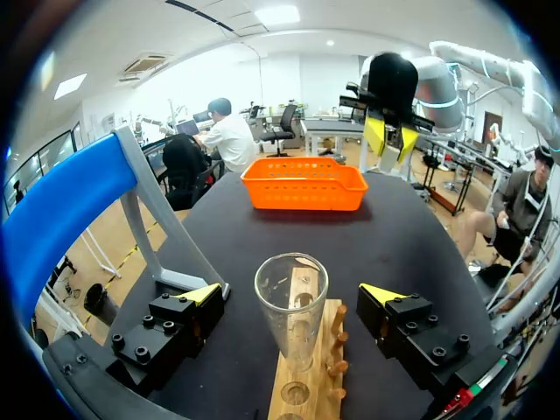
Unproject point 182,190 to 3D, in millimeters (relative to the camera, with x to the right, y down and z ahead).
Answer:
(-729, -197, 1115)

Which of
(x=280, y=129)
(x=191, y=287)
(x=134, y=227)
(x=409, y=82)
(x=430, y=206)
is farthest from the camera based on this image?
(x=280, y=129)

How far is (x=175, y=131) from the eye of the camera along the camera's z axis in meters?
2.083

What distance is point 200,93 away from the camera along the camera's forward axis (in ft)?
13.749

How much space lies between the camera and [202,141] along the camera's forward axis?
1.454 metres

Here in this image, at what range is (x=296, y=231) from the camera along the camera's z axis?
1.277 ft

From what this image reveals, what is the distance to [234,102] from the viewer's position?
14.299 feet

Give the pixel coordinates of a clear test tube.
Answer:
(291,311)

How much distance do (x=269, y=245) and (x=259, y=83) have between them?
5257 mm

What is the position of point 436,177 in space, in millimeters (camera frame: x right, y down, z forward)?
(2681, -764, 2538)

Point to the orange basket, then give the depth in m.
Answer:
(303, 184), 0.395 m

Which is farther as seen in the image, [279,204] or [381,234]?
[279,204]

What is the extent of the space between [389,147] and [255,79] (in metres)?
5.414

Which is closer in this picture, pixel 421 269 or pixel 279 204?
pixel 421 269

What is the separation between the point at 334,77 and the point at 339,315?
5413mm

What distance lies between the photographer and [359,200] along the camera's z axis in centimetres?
41.1

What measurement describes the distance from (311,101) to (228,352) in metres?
5.254

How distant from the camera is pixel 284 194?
423 millimetres

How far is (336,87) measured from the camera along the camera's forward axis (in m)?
3.932
